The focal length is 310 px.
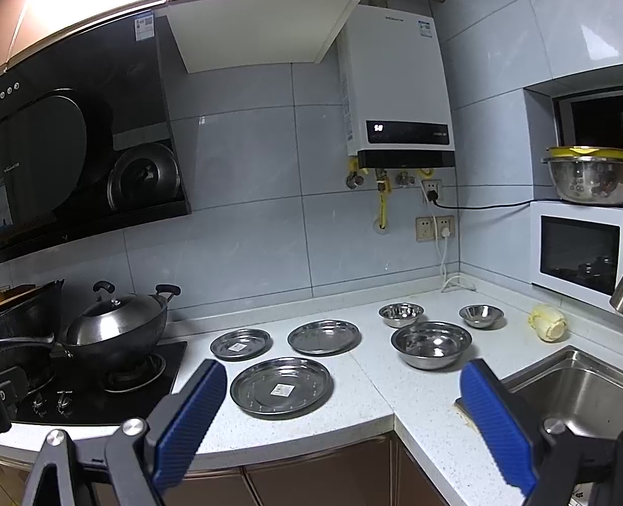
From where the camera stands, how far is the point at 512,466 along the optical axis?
0.060m

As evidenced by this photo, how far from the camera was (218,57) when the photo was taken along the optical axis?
2.455ft

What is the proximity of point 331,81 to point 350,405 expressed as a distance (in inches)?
35.73

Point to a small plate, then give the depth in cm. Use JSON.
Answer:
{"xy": [241, 343], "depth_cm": 82.0}

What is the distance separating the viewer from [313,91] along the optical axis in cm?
90.0

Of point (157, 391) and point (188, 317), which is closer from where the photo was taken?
point (157, 391)

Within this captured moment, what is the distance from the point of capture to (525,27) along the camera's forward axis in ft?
1.818

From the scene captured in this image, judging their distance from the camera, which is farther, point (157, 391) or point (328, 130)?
point (328, 130)

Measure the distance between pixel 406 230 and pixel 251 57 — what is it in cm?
74.7

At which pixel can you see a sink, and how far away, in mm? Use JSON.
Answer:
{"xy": [589, 404], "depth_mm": 398}

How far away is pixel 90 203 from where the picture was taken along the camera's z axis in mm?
750

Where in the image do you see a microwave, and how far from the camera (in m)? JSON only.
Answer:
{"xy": [584, 251], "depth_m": 0.530}

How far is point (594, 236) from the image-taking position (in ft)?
1.625

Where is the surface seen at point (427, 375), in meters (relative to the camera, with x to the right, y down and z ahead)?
(0.228, 0.245, 0.566)

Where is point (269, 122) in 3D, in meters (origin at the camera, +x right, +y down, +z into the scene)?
(-0.131, -0.389, 0.891)

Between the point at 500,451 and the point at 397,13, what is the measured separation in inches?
43.51

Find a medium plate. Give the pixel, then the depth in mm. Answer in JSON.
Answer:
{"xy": [324, 336], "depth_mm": 802}

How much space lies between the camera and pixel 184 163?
2.810 ft

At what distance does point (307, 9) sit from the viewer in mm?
569

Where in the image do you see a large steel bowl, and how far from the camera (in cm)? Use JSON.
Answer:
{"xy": [431, 344], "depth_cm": 65.9}

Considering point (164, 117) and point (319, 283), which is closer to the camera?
point (164, 117)

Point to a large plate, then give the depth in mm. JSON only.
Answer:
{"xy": [281, 387], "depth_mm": 596}

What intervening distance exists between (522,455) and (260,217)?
35.80 inches
